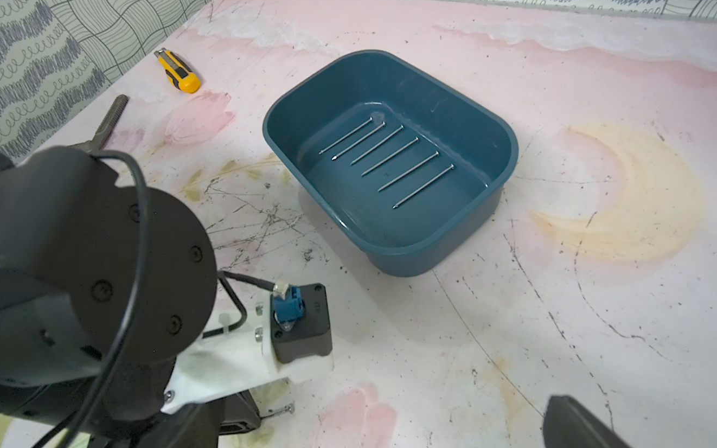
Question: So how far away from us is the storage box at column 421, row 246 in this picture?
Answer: About 26.4 centimeters.

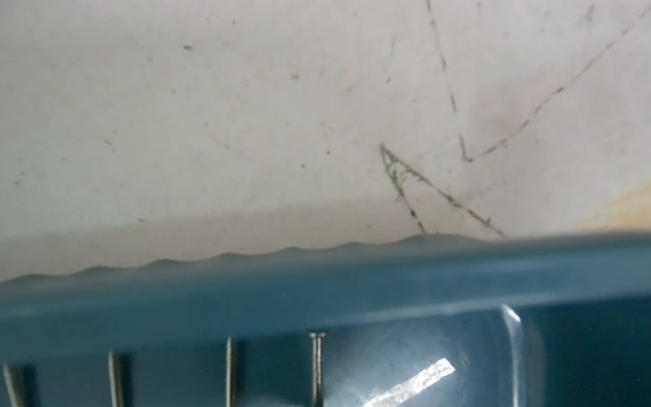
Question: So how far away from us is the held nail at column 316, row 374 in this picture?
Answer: About 9.9 centimeters.

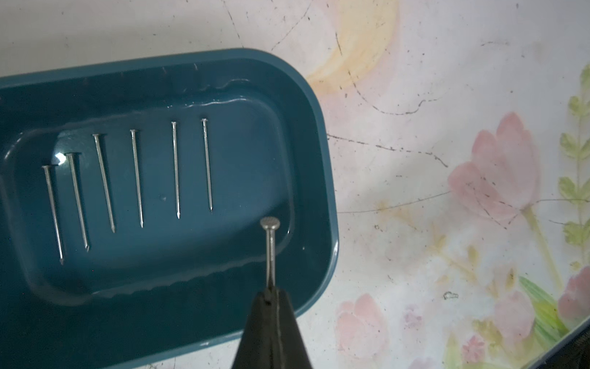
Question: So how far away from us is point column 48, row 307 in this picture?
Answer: About 17.2 centimeters.

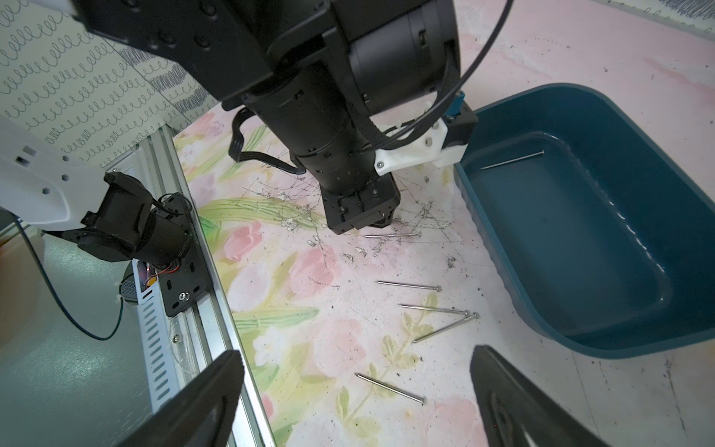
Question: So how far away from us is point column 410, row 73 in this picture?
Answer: About 14.1 centimeters.

